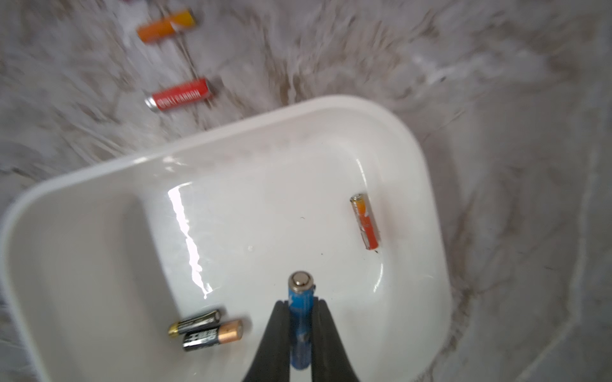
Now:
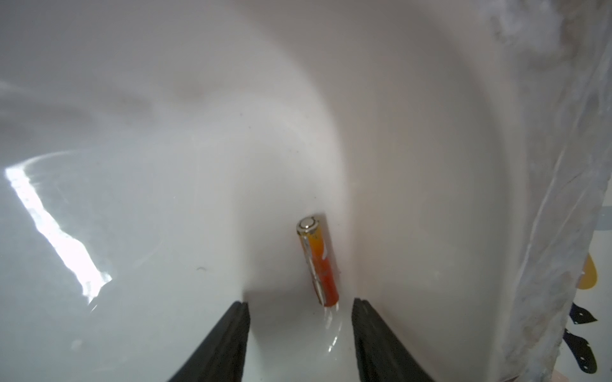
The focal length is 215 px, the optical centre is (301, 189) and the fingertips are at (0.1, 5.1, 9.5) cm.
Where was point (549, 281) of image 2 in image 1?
out of view
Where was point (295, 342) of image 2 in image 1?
[352, 277]
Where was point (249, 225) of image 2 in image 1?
[326, 198]
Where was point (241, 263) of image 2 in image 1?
[321, 218]
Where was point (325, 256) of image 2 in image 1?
[366, 215]
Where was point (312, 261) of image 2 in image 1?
[359, 218]
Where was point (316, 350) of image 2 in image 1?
[366, 288]
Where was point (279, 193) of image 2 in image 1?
[341, 181]
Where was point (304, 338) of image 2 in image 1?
[358, 276]
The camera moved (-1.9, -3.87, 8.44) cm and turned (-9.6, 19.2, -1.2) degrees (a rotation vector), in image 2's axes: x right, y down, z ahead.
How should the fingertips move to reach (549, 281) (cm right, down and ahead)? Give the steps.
Same point in image 1: out of view, so can't triangulate
Depth ≈ 19.9 cm
Right of the camera ≈ 23.0 cm
Down from the camera ≈ 8.0 cm
From the fingertips = (right, down, depth) - fingertips = (23.0, 8.0, 19.9) - (0.1, 5.1, 9.5) = (22.9, 2.9, 10.4) cm
Would the fingertips close on that exact spot? no
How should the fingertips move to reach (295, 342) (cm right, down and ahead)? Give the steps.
Same point in image 1: (352, 277)
Lens distortion: small
Without the rotation = (352, 277) rotated by (9.6, -19.2, 1.2) degrees = (277, 236)
Disparity in y = 236 - 342 = -106 px
Pixels from centre = 236 - 189 = 47 px
Depth = (focal length × move down - pixels from centre × move ahead) / disparity = (215 × (-3.87) - 47 × 8.44) / (-106) = (-832.05 - 396.68) / (-106) = -1228.73 / (-106) = 11.6 cm
Right of the camera ≈ -0.3 cm
Down from the camera ≈ 7.7 cm
From the fingertips = (right, down, depth) - fingertips = (-0.3, 7.7, 11.6) - (0.1, 5.1, 9.5) = (-0.4, 2.6, 2.1) cm
Would the fingertips close on that exact spot? no
